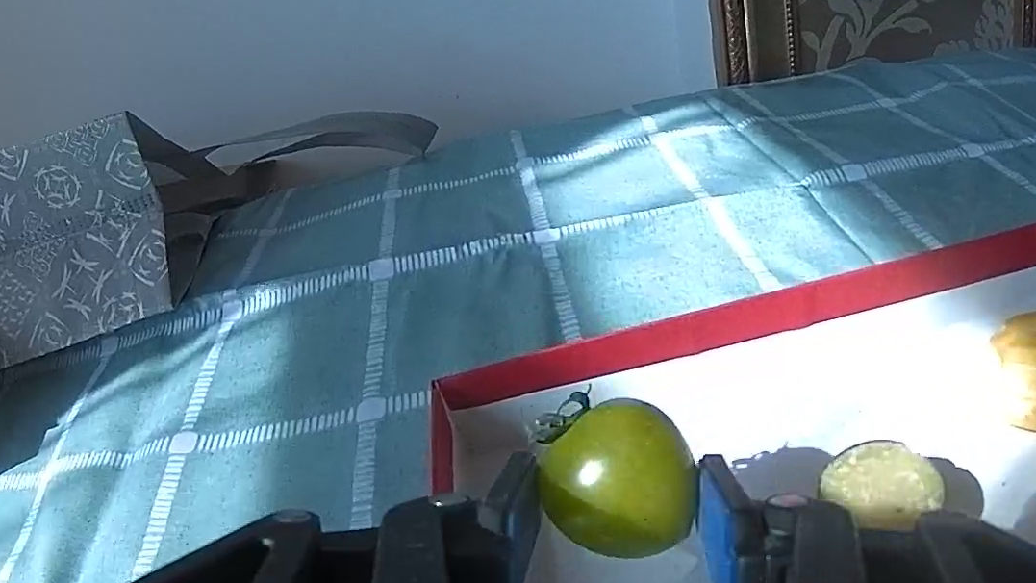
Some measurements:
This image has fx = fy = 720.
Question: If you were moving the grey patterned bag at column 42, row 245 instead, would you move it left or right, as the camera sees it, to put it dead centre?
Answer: right

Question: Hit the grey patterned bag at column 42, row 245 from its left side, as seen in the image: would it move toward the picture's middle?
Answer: yes

